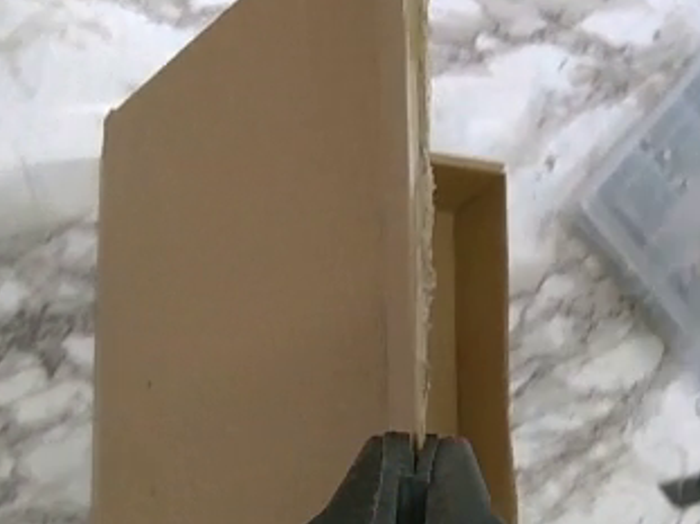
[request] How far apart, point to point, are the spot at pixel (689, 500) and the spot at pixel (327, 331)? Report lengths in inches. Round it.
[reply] 16 in
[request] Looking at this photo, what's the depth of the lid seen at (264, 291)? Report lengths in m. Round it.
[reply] 0.21 m
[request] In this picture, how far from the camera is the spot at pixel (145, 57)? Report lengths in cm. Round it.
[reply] 45 cm
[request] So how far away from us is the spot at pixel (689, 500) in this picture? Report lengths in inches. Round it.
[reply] 20 in
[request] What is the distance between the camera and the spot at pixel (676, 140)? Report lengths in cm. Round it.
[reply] 51 cm
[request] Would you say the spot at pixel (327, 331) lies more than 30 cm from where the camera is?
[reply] nope
